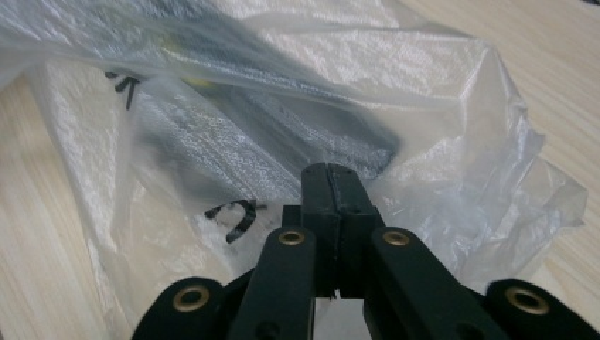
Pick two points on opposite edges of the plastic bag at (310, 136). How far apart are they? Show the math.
Physical size ≈ 31.8 cm
Opposite edges: (67, 168), (523, 108)
Size in the image = √((523 − 67)² + (168 − 108)²) = 460 px
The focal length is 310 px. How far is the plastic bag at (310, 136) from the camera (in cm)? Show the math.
Distance from the camera = focal length × physical size / size in the image = 310 × 31.8 / 460 = 21.4 cm
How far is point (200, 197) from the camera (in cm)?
18.4
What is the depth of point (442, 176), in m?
0.201
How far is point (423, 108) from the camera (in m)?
0.225
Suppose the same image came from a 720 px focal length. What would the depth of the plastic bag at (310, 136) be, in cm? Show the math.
Distance from the camera = focal length × physical size / size in the image = 720 × 31.8 / 460 = 49.8 cm
